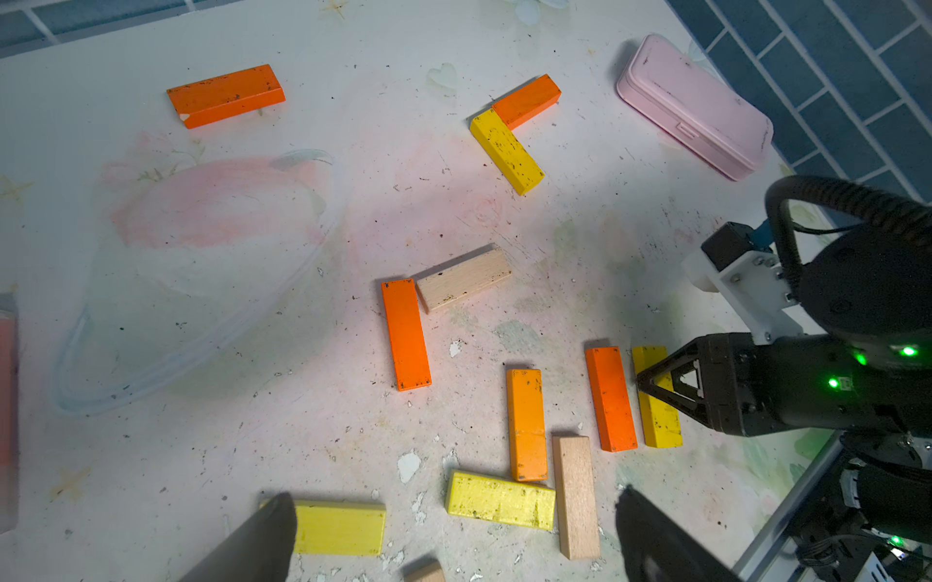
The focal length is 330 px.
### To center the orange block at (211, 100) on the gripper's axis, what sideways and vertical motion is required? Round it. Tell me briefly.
It's 8 inches left and 4 inches up.

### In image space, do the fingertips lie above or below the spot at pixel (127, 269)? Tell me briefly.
In the photo, the fingertips are below the spot at pixel (127, 269).

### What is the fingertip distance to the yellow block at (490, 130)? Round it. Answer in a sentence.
The gap between the jaw tips and the yellow block at (490, 130) is about 13 inches.

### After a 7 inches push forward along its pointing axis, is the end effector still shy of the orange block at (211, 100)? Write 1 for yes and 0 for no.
1

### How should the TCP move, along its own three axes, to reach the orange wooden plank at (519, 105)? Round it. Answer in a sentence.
Move the gripper 3 inches right, 4 inches up and 13 inches forward.

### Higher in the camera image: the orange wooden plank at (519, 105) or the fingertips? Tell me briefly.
In the camera image, the orange wooden plank at (519, 105) appears higher than the fingertips.

